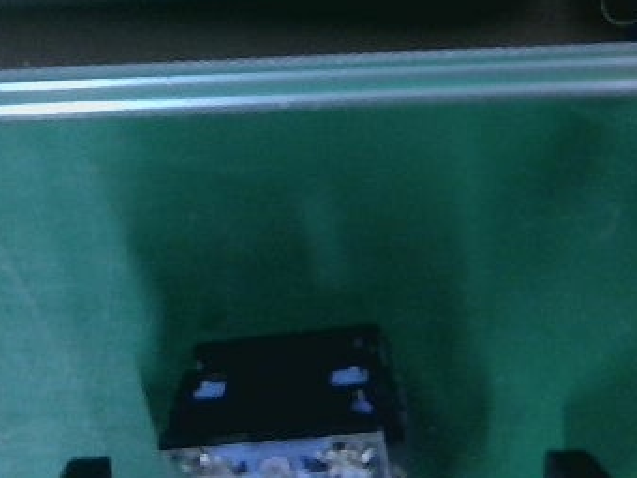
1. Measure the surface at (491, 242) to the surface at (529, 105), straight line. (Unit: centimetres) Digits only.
2.3
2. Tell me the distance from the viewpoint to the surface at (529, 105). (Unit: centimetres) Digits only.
12.9
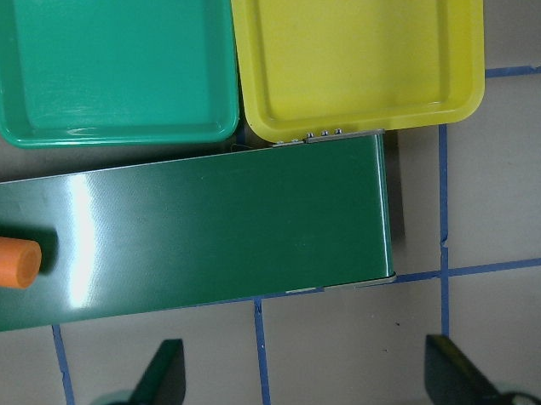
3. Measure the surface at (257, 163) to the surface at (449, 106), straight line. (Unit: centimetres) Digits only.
22.8
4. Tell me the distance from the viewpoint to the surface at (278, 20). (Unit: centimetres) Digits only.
42.9
